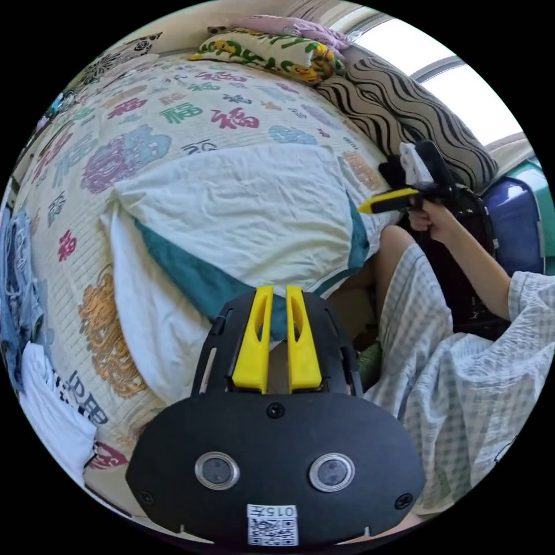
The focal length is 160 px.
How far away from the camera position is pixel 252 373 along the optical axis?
0.205 ft

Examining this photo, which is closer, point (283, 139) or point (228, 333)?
point (228, 333)

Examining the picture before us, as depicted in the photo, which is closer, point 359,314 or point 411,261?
point 411,261

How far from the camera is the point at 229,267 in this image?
161mm

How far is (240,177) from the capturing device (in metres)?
0.18

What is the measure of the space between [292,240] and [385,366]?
0.26 m

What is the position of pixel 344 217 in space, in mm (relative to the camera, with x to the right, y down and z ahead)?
(110, -111, 248)

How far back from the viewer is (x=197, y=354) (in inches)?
5.54

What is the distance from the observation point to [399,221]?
1.578 feet

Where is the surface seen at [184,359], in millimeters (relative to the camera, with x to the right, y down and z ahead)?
(-91, 73, 129)

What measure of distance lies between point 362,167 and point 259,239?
1.299 feet

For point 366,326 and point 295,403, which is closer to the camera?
point 295,403

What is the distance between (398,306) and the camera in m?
0.26

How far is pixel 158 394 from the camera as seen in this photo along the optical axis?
0.344 feet

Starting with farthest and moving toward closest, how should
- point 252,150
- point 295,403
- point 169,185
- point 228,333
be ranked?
point 252,150, point 169,185, point 228,333, point 295,403

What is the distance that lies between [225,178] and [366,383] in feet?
1.24

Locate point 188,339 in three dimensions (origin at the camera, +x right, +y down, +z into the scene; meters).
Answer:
(-0.086, 0.053, 0.134)

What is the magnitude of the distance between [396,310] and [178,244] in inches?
13.92

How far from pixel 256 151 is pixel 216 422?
30.5 cm

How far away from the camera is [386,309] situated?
0.918ft

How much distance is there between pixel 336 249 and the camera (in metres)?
0.23

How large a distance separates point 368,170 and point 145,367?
60.8 centimetres

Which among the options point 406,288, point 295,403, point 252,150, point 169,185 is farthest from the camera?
point 406,288
